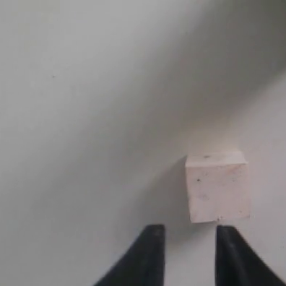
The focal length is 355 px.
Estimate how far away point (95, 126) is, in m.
0.26
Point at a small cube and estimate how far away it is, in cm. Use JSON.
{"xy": [218, 186], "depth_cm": 22.8}
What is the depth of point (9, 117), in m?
0.26
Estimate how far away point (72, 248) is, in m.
0.28
